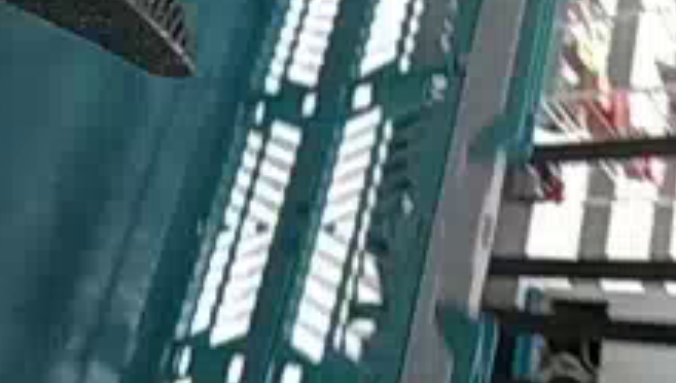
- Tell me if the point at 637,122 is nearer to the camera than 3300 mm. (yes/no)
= yes
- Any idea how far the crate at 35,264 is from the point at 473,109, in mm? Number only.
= 253
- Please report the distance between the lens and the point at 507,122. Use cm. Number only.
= 32.9
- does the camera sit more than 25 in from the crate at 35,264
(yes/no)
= no
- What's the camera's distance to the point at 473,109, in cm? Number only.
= 34.5
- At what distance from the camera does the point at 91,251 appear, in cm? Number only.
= 42.3
